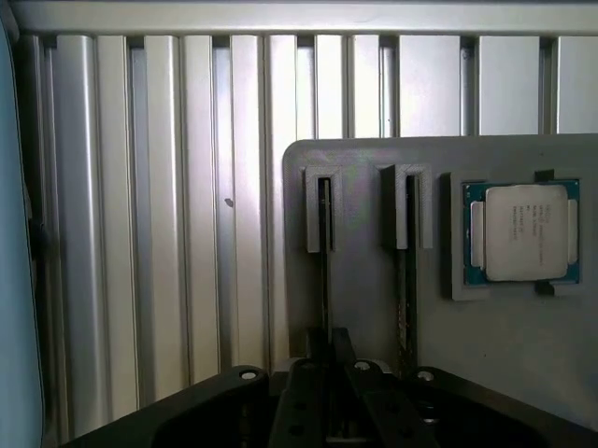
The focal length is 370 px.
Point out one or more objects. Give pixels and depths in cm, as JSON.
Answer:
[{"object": "grey holder", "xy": [363, 299], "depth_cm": 17.3}, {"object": "ram", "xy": [323, 262], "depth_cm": 16.7}, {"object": "processor chip", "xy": [523, 231], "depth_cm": 16.0}]

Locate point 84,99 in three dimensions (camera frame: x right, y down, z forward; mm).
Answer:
(-101, -61, 171)

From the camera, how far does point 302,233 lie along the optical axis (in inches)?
6.78

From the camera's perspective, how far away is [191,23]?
0.171m

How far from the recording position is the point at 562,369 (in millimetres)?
178

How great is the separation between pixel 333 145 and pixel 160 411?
0.128 m

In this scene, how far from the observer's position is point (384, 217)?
0.552 ft

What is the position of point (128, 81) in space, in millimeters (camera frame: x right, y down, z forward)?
(-80, -70, 173)

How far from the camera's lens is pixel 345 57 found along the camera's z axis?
17.6cm

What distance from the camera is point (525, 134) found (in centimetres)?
17.4

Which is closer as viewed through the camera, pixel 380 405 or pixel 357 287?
pixel 380 405

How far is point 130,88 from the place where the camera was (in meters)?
0.174

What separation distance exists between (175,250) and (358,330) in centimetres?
9.5

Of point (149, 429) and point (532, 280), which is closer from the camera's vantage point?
point (149, 429)

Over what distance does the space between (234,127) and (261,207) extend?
0.040 m

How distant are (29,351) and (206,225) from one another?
8.6 centimetres

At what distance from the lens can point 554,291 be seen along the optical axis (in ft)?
0.539
